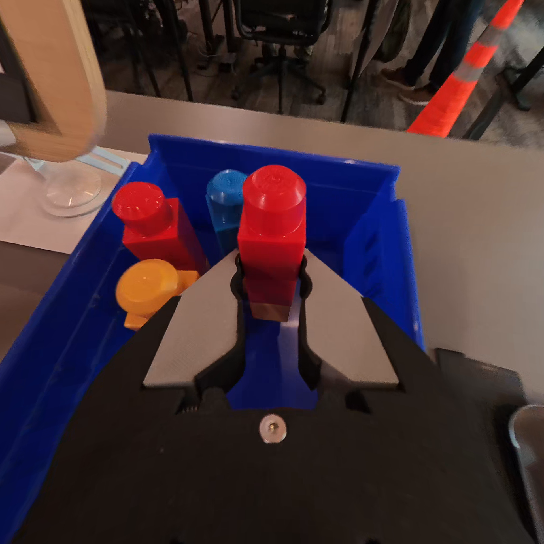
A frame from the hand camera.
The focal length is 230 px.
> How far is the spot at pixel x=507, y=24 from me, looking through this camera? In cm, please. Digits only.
94.1
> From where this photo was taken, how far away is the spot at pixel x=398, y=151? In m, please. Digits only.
0.346
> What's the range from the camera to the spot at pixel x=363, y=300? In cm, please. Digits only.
9.2
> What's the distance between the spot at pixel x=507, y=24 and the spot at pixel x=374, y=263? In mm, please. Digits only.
1543
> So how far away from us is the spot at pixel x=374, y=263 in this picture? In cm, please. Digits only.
18.8
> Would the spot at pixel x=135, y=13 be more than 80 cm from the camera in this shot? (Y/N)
Y
